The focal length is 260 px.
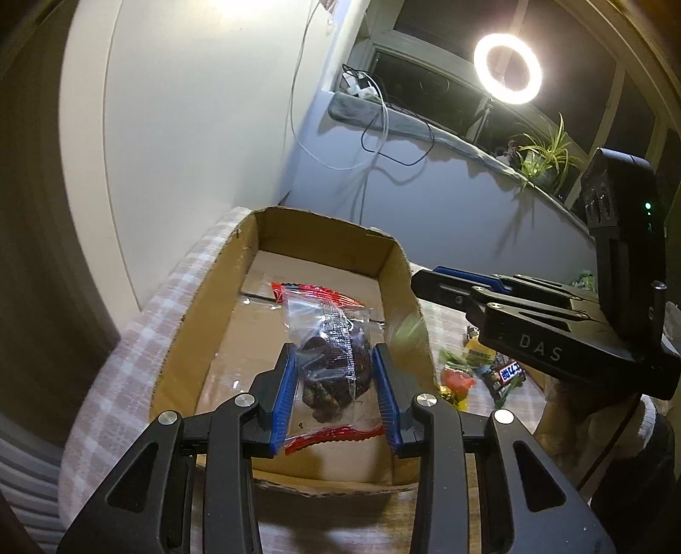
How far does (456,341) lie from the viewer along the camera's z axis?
29.5 centimetres

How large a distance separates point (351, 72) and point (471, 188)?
1.683 ft

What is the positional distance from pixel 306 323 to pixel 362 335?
2.5cm

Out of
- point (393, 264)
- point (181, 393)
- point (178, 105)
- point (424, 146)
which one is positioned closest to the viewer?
point (181, 393)

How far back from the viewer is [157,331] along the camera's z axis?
194mm

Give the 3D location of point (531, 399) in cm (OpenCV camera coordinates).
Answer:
(26.1, 15.4, 25.4)

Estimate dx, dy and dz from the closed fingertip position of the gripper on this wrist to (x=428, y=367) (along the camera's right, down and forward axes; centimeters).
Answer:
(6.7, 2.7, 4.6)

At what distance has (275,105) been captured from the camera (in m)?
0.371

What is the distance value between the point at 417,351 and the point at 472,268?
0.751 m

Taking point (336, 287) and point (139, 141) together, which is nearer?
point (139, 141)

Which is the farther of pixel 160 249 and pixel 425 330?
pixel 160 249

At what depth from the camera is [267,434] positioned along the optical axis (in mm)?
67

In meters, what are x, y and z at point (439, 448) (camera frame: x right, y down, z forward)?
(0.026, 0.042, 0.054)

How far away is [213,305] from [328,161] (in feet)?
2.028

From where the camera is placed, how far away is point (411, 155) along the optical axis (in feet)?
2.089

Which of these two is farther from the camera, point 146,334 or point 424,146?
point 424,146

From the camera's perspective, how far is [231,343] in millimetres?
210

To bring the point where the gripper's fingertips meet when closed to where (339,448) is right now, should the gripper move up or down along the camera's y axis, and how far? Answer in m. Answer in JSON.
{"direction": "down", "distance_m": 0.085}

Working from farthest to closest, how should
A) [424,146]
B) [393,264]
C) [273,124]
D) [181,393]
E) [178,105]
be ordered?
[424,146] → [273,124] → [393,264] → [178,105] → [181,393]

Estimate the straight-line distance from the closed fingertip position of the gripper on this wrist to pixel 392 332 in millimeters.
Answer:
136

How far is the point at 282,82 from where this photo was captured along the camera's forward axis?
1.140 feet

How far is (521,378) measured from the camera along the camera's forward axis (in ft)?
0.844

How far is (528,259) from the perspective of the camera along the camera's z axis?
0.756 metres

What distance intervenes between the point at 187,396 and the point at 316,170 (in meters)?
0.693

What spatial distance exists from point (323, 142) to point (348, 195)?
17.2cm

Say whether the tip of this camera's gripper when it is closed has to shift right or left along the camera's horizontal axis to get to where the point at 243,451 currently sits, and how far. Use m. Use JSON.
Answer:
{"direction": "left", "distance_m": 0.027}

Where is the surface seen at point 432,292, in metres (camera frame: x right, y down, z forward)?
(0.059, 0.005, 0.155)
